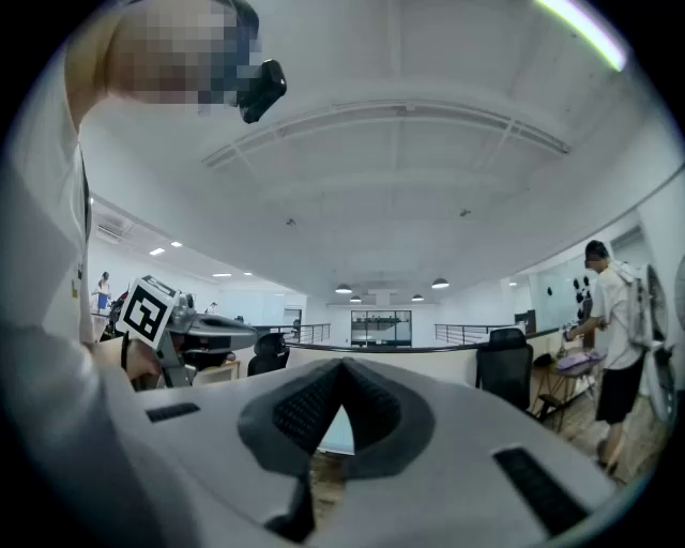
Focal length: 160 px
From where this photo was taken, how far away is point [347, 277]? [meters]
6.736 m.
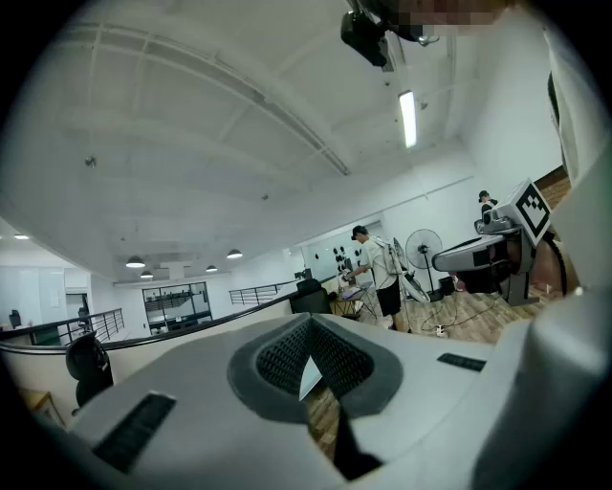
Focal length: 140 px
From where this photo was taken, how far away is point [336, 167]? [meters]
3.135 m.
